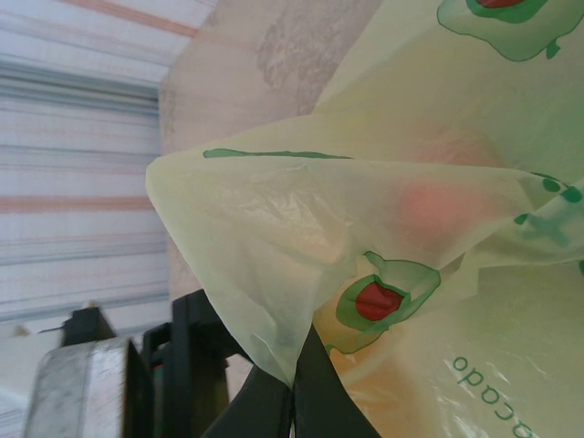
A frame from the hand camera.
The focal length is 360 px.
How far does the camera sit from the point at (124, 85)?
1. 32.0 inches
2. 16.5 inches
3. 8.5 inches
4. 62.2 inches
1
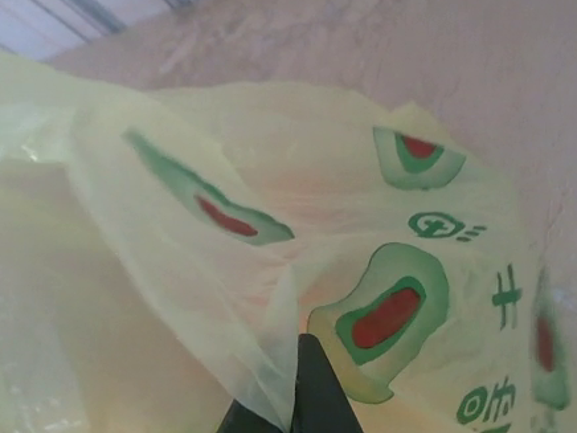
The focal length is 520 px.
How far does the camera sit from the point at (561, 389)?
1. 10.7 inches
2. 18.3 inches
1
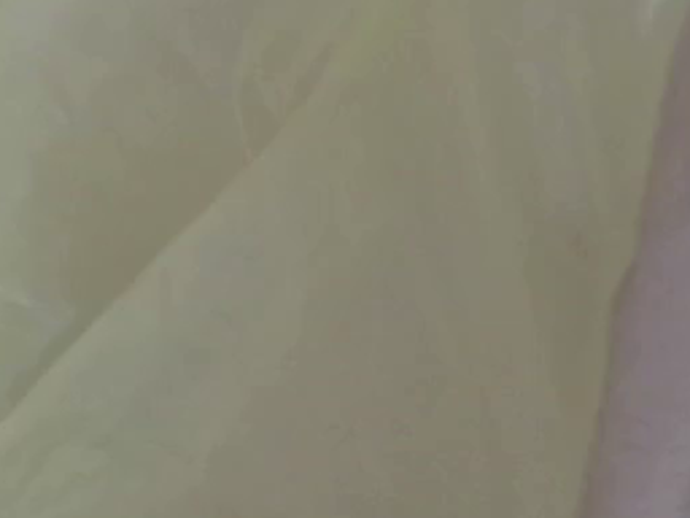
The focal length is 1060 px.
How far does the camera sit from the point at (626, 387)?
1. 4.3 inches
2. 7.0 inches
2
